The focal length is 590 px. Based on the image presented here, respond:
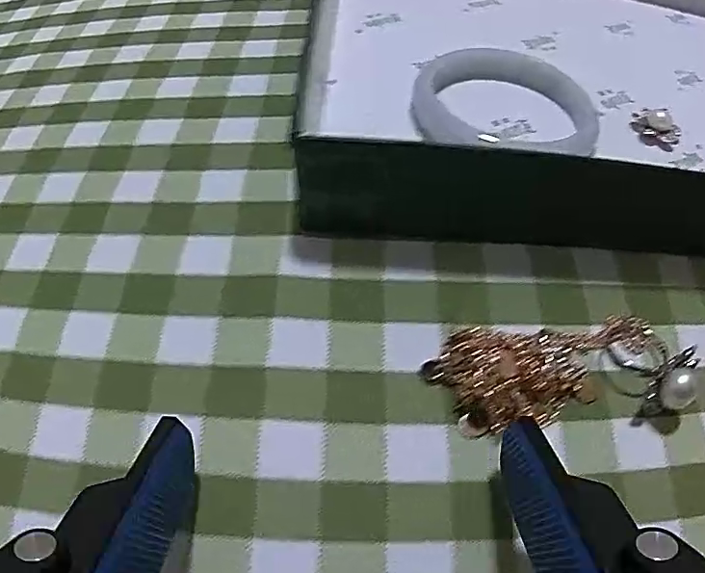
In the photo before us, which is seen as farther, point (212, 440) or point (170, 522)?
point (212, 440)

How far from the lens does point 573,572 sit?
77mm

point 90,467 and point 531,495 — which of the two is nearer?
point 531,495

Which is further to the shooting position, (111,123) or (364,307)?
(111,123)

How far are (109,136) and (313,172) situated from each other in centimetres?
9.6

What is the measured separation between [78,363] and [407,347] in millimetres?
87

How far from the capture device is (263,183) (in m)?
0.19

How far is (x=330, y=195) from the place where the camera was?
162 mm

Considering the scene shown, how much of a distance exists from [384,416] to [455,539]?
0.112ft

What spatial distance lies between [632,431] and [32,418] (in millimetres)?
154

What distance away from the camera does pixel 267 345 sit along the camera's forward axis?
0.15 m

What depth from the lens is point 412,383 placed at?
0.14m

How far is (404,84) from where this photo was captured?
222 millimetres

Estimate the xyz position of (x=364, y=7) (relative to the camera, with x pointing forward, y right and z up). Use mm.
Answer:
(262, 6, 133)

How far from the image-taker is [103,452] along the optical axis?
0.13 m

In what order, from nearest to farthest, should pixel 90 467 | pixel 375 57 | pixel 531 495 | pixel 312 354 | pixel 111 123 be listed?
pixel 531 495
pixel 90 467
pixel 312 354
pixel 111 123
pixel 375 57

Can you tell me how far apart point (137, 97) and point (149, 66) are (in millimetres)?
23

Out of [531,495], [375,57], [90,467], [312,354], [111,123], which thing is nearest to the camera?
[531,495]

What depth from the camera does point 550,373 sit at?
142 mm

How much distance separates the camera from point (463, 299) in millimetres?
162

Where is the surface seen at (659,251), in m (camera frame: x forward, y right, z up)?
(0.175, 0.100, 0.011)

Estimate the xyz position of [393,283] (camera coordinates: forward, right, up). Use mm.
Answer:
(165, 11, 1)

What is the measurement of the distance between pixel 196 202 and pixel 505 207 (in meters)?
0.09
